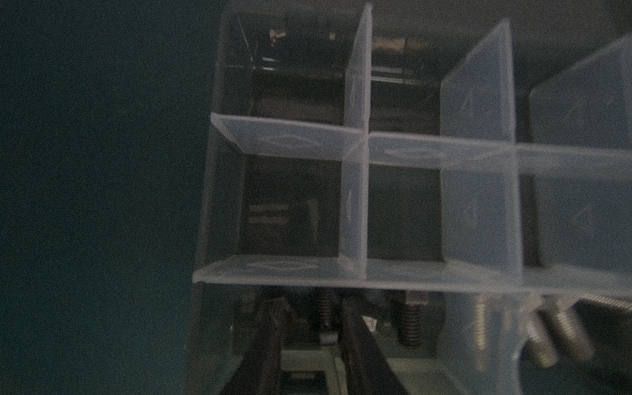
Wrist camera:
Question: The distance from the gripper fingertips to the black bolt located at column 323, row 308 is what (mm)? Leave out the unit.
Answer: 45

